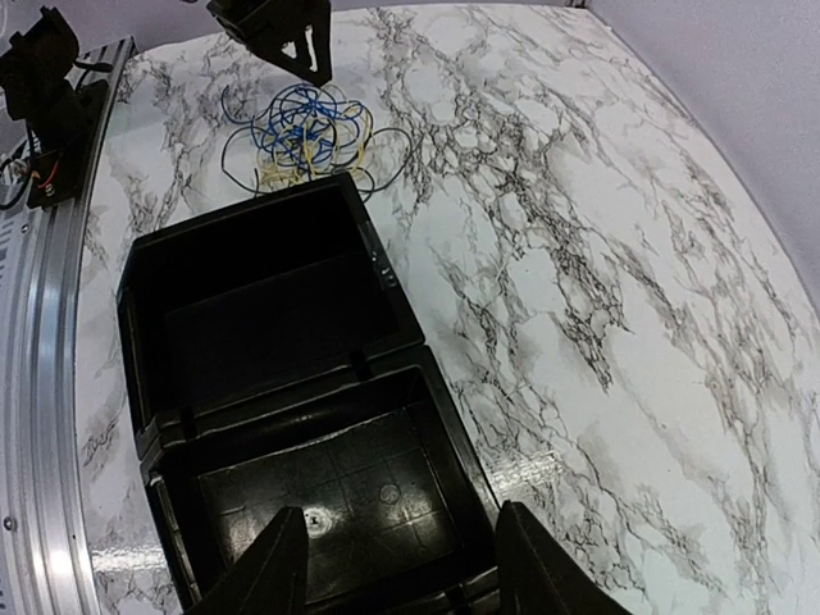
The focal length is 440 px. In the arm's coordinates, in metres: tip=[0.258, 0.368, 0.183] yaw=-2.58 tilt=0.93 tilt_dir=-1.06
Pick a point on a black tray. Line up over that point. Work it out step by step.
Black tray: at (374, 455)
Where the gripper would land: (382, 520)
Offset right in the picture ≈ -0.005 m
Offset up in the picture ≈ 0.041 m
Picture right, in the arm's axes = (cos(yaw), sin(yaw)) = (cos(-2.58), sin(-2.58)) = (-0.846, -0.533)
Picture up, in the arm's axes = (-sin(yaw), cos(yaw)) = (0.533, -0.846)
Move = offset right * picture right + offset up * picture up = -0.005 * (-0.846, -0.533) + 0.041 * (0.533, -0.846) = (0.026, -0.032) m
New position = tip + move = (0.258, 0.368) + (0.026, -0.032) = (0.284, 0.336) m
Length of the move = sqrt(0.026^2 + (-0.032)^2) = 0.041 m
Lined up already (within 0.02 m)? 0.041 >= 0.02, so no
